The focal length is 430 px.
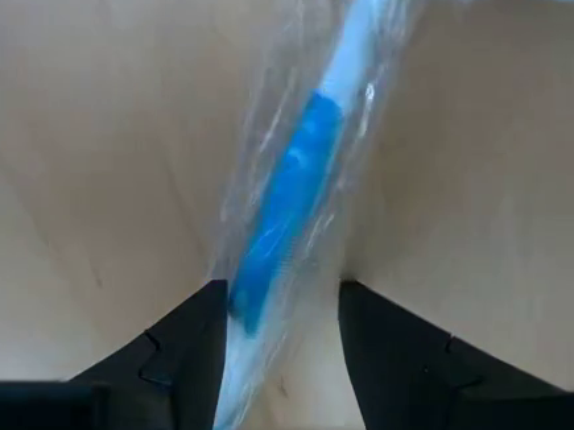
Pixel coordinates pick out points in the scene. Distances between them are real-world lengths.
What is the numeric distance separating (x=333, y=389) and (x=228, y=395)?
32mm

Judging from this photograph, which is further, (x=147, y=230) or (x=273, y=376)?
(x=273, y=376)

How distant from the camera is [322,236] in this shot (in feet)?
0.335

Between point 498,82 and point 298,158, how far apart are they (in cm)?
3.9

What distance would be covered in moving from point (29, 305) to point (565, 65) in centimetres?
14.9

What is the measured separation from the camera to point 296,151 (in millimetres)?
92

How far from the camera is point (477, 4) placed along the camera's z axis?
0.076 metres

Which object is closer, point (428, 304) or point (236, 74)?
point (236, 74)

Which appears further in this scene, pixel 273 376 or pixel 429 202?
pixel 273 376

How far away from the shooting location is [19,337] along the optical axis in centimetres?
13.6

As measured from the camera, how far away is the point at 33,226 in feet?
0.366

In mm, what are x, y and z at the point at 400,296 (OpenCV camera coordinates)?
(27, 20, 108)

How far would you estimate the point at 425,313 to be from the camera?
0.109m

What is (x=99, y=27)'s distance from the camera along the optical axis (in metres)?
0.084

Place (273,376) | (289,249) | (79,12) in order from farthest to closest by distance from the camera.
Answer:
(273,376) > (289,249) > (79,12)

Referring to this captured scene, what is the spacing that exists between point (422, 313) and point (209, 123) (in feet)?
0.228

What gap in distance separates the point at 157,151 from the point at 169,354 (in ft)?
0.163

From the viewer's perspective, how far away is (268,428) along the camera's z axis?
141mm

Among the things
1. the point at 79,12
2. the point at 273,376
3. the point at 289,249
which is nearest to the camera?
the point at 79,12

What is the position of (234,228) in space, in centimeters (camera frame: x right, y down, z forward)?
(-1.3, 0.3, 10.4)

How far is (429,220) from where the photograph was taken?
9.7cm

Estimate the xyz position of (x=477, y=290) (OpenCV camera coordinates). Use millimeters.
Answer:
(44, 18, 104)

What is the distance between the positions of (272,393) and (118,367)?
0.270 ft
